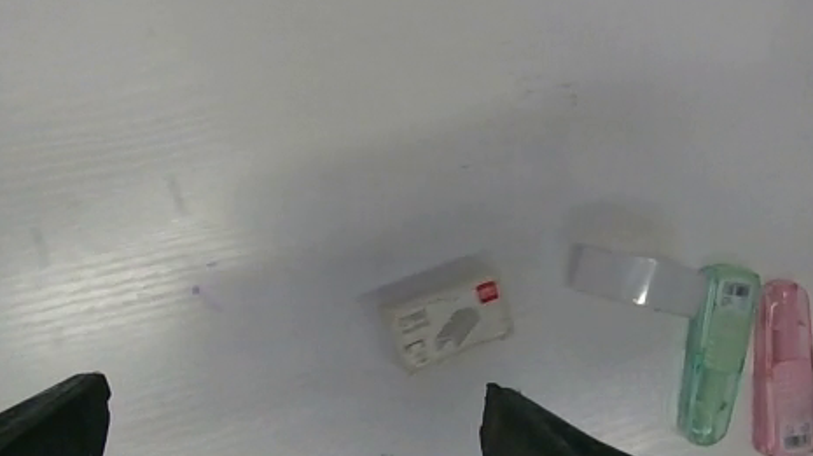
**Estimate how much forward motion is left before the fingertips draw even with the pink capsule. In cm, please. Leave out the unit.**
8.8

**The pink capsule on the left side of the tool? Yes or no?**
No.

